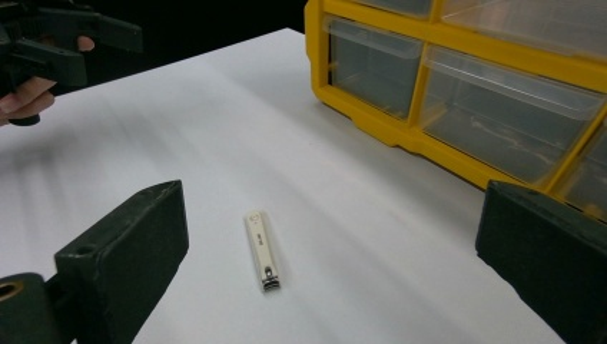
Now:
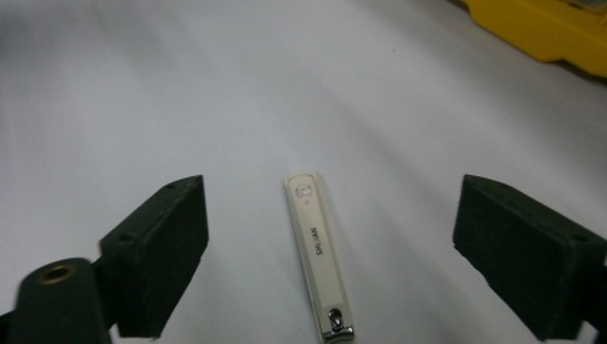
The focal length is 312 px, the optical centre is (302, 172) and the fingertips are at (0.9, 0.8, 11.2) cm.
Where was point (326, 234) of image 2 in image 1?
[265, 236]
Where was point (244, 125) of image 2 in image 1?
[219, 189]
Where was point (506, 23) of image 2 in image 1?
[369, 127]
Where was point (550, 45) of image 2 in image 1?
[390, 137]
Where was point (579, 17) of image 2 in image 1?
[397, 124]
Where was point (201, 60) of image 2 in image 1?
[193, 154]
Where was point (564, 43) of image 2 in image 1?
[395, 136]
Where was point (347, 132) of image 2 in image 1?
[280, 189]
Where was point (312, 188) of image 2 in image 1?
[259, 216]
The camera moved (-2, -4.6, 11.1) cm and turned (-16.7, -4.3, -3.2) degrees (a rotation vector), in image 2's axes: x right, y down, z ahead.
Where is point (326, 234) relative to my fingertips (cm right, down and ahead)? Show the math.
Same point in image 1: (265, 236)
Lens distortion: small
Without the rotation = (265, 236) rotated by (16.7, 4.3, 3.2) degrees = (288, 143)
Disparity in y = 143 - 234 = -91 px
Pixels from centre = 143 - 172 = -29 px
Depth = (focal length × move down - pixels from centre × move ahead) / disparity = (312 × (-4.6) - (-29) × 11.1) / (-91) = (-1435.2 - (-321.9)) / (-91) = -1113.3 / (-91) = 12.2 cm
Right of the camera = (x - centre x) × depth / focal length = (326 - 302) × 12.2 / 312 = 0.9 cm
Down from the camera = (y - centre y) × depth / focal length = (234 - 172) × 12.2 / 312 = 2.4 cm
Offset = (right, down, depth) - fingertips = (0.9, 2.4, 12.2) - (0.9, 0.8, 11.2) = (0.0, 1.6, 1.0) cm
Would the fingertips close on that exact spot? no
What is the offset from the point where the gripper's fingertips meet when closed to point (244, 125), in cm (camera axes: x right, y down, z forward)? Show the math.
Same point in image 1: (219, 189)
Lens distortion: small
Without the rotation = (219, 189) rotated by (16.7, 4.3, 3.2) degrees = (243, 93)
Disparity in y = 93 - 125 = -32 px
Pixels from centre = 93 - 172 = -79 px
Depth = (focal length × move down - pixels from centre × move ahead) / disparity = (312 × (-4.6) - (-79) × 11.1) / (-32) = (-1435.2 - (-876.9)) / (-32) = -558.3 / (-32) = 17.4 cm
Right of the camera = (x - centre x) × depth / focal length = (244 - 302) × 17.4 / 312 = -3.2 cm
Down from the camera = (y - centre y) × depth / focal length = (125 - 172) × 17.4 / 312 = -2.6 cm
Offset = (right, down, depth) - fingertips = (-3.2, -2.6, 17.4) - (0.9, 0.8, 11.2) = (-4.1, -3.4, 6.2) cm
Would the fingertips close on that exact spot? no
